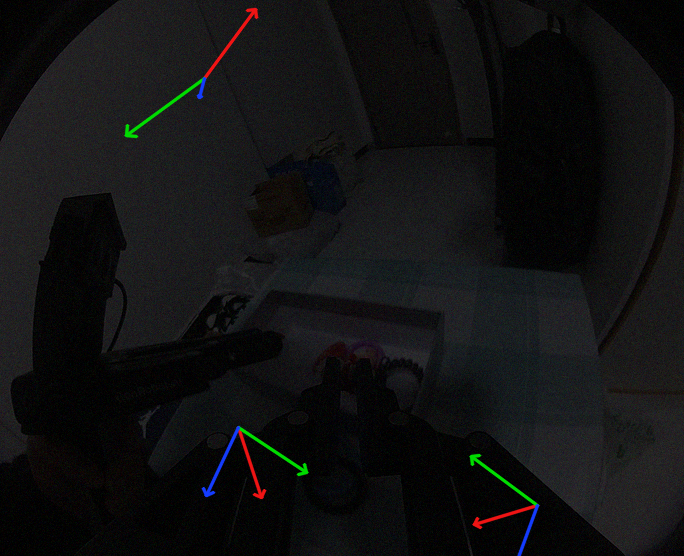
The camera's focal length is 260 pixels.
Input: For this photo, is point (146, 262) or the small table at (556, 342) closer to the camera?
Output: I'd say the small table at (556, 342).
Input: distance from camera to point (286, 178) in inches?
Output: Around 43.9 in.
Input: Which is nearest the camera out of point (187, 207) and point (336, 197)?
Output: Looks like point (187, 207).
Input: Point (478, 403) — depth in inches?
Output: 7.4 in from the camera.
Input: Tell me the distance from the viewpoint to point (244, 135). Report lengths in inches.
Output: Somewhere near 42.5 in.
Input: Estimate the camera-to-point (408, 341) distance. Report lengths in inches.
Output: Close to 9.3 in.
